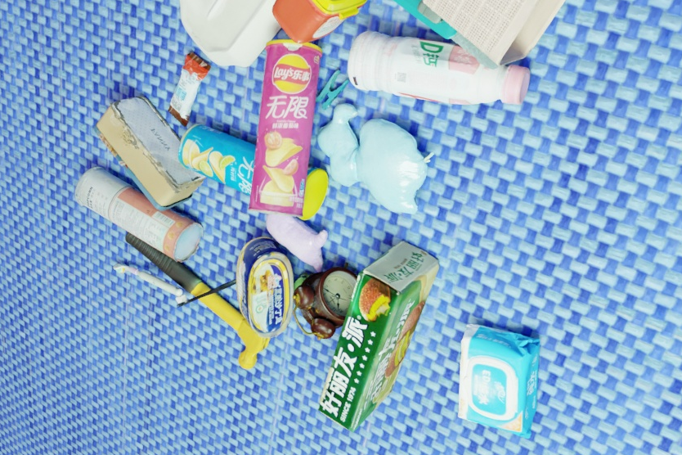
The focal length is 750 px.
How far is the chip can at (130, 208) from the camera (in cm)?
119.6
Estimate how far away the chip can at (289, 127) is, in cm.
93.1
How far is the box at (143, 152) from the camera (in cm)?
111.8
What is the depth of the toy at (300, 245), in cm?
104.8
